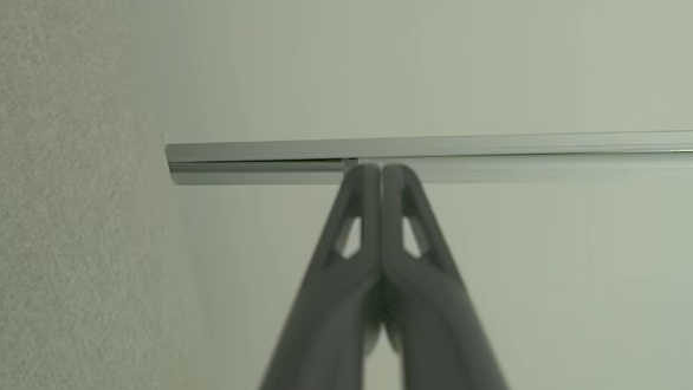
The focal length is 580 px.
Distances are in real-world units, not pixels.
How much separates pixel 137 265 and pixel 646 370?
0.838 meters

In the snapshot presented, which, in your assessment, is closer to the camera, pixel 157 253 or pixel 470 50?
pixel 157 253

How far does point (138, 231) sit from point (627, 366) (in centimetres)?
82.0

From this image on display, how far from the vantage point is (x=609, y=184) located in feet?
2.450

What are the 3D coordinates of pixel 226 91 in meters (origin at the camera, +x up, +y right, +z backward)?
(0.128, -0.145, -0.719)

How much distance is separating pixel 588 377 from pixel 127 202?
819 millimetres

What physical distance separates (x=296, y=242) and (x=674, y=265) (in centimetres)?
53.6

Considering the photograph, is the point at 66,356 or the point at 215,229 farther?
the point at 215,229

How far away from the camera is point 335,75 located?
696 millimetres

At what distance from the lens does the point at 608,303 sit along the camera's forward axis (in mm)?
845

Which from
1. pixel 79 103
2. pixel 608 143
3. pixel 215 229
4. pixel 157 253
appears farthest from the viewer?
pixel 215 229

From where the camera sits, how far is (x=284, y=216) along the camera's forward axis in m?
0.810

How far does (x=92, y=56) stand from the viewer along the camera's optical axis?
31.5 cm

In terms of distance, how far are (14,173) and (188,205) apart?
0.565 m

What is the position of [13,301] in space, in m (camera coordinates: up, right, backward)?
(-0.042, -0.133, -0.248)

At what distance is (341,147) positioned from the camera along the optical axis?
74.7cm

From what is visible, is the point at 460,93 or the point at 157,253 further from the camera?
the point at 460,93

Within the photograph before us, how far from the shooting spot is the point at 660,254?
79.5 centimetres

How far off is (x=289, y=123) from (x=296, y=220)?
0.146m

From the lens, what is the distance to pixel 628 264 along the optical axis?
0.808 meters

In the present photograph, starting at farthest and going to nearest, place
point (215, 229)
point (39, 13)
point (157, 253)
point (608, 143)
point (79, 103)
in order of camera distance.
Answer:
point (215, 229), point (608, 143), point (157, 253), point (79, 103), point (39, 13)

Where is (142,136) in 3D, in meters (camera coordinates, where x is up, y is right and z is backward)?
(0.039, -0.130, -0.384)

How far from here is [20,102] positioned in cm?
25.3
